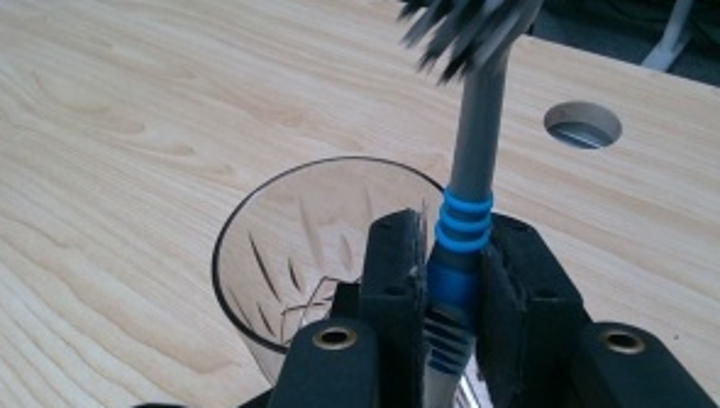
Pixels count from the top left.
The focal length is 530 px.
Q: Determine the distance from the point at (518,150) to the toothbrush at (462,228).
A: 0.256 m
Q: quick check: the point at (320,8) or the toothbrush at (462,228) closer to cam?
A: the toothbrush at (462,228)
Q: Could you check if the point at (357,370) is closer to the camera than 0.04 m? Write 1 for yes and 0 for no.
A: 0
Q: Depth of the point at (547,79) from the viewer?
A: 0.378 m
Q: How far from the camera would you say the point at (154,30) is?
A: 0.478 m
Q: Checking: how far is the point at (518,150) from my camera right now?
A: 0.329 m
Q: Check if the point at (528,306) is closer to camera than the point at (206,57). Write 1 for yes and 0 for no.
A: 1
